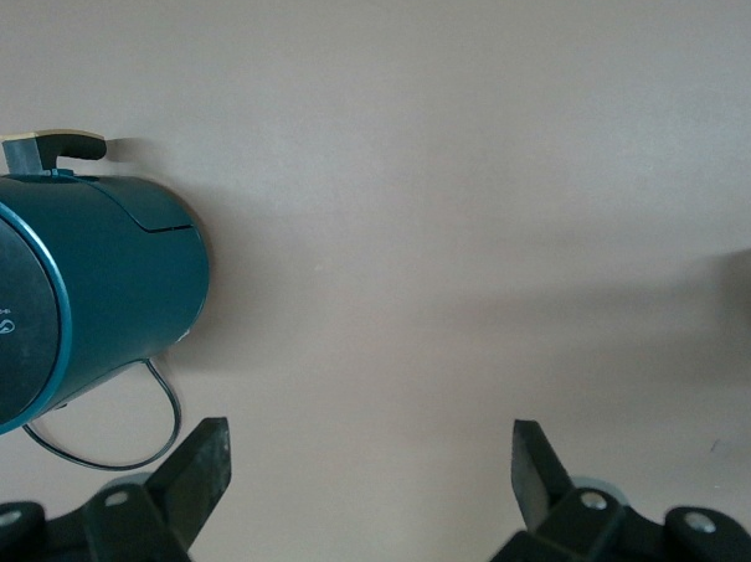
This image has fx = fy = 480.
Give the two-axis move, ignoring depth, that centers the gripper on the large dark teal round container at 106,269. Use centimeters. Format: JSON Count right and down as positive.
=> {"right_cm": -24.5, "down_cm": -4.0}
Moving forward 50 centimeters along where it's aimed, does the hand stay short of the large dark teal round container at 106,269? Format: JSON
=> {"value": false}
